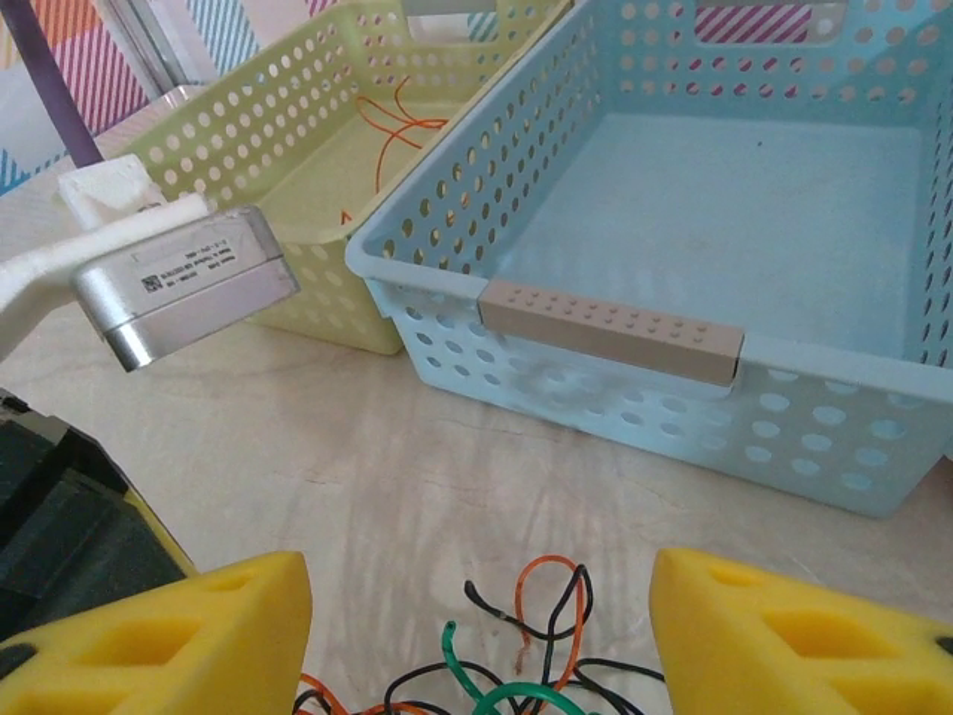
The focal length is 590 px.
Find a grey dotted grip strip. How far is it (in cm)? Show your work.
Location: (614, 331)
Opposite edges: (479, 305), (737, 358)
Span in the image = √((737 - 479)² + (358 - 305)²) = 263 px
True span ≈ 7.8 cm
Depth = focal length · true span / span in the image = 590 · 7.8 / 263 = 17.5 cm
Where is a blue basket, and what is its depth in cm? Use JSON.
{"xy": [666, 175], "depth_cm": 35.6}
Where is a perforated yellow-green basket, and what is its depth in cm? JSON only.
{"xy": [276, 137], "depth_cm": 44.0}
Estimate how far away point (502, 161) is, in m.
0.307
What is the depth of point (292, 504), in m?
0.250
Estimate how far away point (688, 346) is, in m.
0.159
